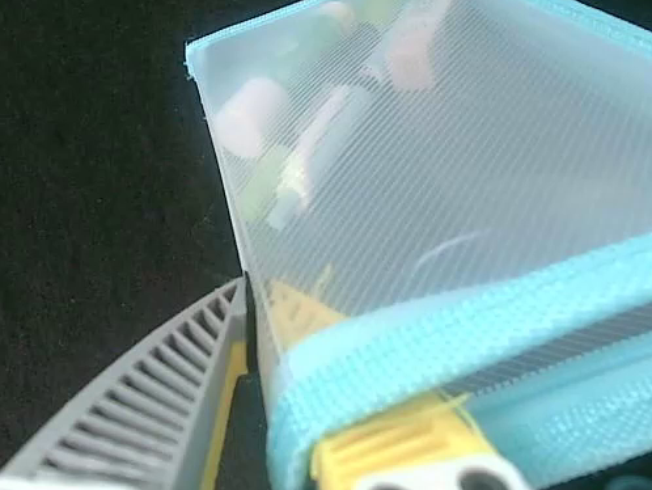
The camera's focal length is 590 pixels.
Comparing how far the surface at <144, 277> and the surface at <416, 379> are from the camera, the farther is the surface at <144, 277>.
From the surface at <20, 134> to the surface at <64, 83> it is 3.1 cm.
The vector from the surface at <42, 8> to the surface at <416, 379> has a length of 26.5 cm.
From the viewpoint of this photo, the surface at <20, 134> is 26.9 cm away.
The image puts the surface at <245, 405> at a depth of 25.9 cm.
The image puts the surface at <64, 83> at a depth of 26.8 cm.
Taking depth into account, the surface at <147, 76> and the surface at <245, 405> are 15.2 cm apart.
The distance between the camera and the surface at <42, 8> comes out to 26.8 cm.
